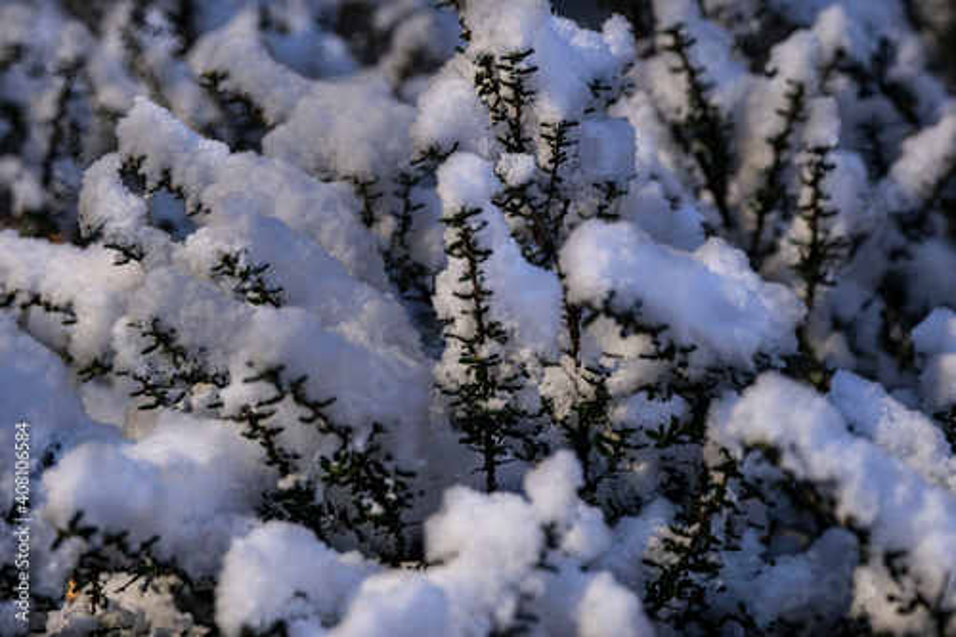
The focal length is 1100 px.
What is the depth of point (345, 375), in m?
0.400
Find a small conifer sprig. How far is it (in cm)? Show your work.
Location: (480, 358)
Opposite edges: (463, 209), (494, 490)
Apparent span = √((494 - 463)² + (490 - 209)²) = 283 px
True span ≈ 11.0 cm
Depth = focal length · true span / apparent span = 1100 · 11.0 / 283 = 42.8 cm
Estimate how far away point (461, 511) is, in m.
0.361
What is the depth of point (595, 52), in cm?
48.2
